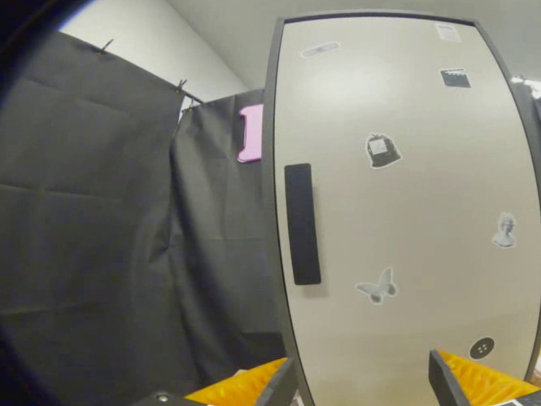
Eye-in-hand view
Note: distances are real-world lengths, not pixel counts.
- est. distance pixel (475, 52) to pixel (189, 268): 1156 millimetres
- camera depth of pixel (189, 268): 1008 millimetres
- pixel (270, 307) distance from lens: 884 millimetres
